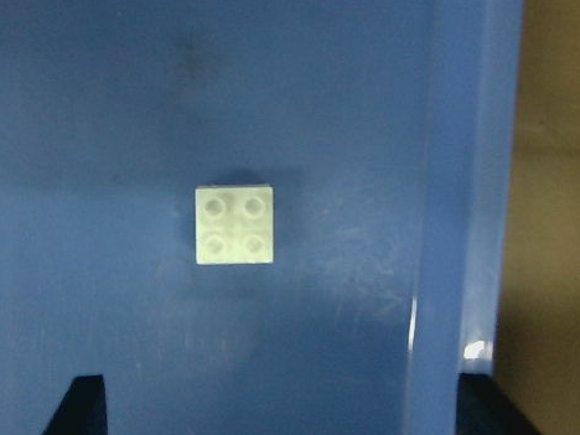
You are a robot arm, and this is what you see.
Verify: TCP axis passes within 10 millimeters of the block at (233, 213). No.
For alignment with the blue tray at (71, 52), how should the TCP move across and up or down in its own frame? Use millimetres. 97 millimeters left, 105 millimeters up.
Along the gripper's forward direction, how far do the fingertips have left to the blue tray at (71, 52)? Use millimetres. 141 millimeters.
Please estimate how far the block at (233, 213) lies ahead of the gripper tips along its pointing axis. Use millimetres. 121 millimeters.
